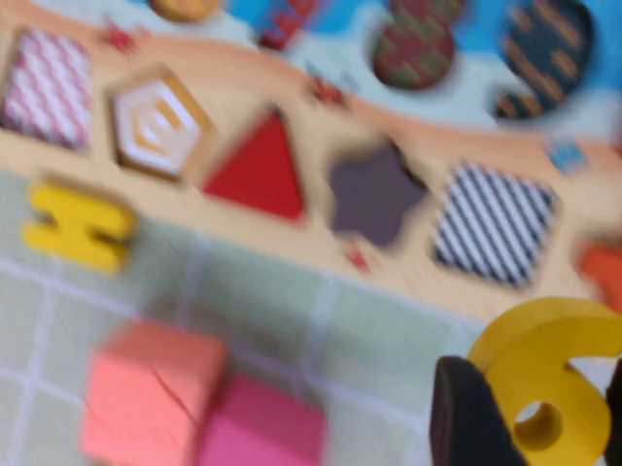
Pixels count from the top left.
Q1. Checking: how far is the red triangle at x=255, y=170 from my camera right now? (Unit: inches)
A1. About 7.8 inches.

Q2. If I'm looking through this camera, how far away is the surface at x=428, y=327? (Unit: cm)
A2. About 21.2 centimetres.

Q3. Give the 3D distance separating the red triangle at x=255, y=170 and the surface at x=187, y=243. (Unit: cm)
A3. About 4.0 centimetres.

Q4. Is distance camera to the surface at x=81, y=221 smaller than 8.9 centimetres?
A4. No.

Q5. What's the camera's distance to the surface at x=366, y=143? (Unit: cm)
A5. About 19.7 centimetres.

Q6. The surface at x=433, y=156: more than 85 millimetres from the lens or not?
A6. Yes.

